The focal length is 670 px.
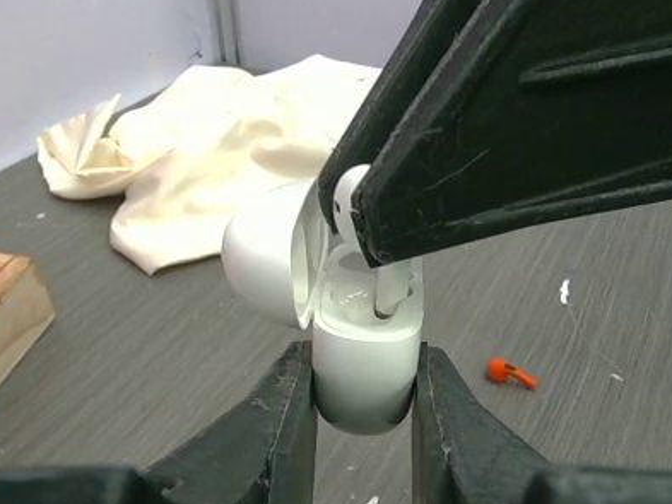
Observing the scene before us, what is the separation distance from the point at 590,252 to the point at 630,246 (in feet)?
0.12

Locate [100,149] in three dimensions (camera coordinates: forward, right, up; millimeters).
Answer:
(622, -214, 93)

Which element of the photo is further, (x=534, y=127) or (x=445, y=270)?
(x=445, y=270)

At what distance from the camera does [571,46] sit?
106 millimetres

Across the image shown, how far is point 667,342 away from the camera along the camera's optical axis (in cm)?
44.5

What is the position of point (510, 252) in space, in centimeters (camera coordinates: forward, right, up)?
(54.0, 14.2, 0.0)

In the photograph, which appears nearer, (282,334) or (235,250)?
(235,250)

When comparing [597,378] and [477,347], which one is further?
[477,347]

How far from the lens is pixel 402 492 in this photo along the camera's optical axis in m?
0.36

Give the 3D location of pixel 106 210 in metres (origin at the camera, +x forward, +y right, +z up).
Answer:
(0.612, -0.205, 0.036)

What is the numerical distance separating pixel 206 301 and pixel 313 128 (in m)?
0.19

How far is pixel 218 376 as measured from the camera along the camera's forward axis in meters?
0.44

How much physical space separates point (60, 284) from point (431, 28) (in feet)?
1.53

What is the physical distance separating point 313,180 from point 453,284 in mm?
383

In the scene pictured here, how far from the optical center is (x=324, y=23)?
871 millimetres

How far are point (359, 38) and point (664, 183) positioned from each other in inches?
30.95

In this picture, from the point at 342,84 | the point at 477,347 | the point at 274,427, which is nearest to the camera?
the point at 274,427

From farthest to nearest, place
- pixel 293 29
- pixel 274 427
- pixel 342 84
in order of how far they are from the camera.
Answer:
pixel 293 29
pixel 342 84
pixel 274 427

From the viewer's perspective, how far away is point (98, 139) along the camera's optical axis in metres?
0.64

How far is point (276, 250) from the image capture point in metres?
0.12

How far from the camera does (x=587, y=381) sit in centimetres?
41.8

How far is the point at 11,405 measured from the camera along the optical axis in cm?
42.2
